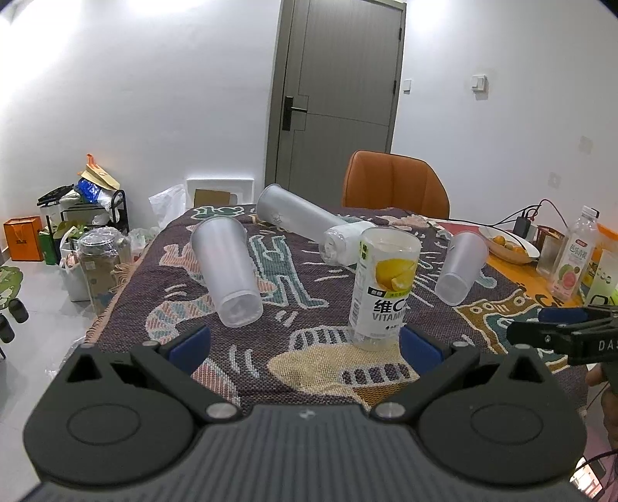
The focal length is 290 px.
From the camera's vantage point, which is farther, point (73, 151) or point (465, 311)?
point (73, 151)

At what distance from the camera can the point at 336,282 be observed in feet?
1.447

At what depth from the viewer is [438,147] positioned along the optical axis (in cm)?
143.6

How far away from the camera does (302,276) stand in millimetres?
446

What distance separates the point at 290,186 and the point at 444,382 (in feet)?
6.387

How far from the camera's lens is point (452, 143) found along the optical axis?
131.2 cm

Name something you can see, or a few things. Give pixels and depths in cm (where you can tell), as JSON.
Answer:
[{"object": "orange chair", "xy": [393, 185], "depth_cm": 107.4}, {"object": "drink bottle", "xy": [575, 258]}]

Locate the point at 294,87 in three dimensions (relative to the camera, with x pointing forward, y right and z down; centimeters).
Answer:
(163.1, -7.3, -111.5)

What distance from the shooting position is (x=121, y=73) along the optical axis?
1.299m

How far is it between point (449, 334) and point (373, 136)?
1851 mm

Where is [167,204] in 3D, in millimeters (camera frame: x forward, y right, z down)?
(1626, -861, -339)

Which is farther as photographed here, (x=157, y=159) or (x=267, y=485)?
(x=157, y=159)

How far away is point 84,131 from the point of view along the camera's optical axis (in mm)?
1394

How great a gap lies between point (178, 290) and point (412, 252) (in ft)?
1.002

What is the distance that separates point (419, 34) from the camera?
1.363m

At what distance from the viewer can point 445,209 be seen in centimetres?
105.0

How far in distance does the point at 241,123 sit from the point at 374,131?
92.7 cm

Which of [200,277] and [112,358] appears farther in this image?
[200,277]
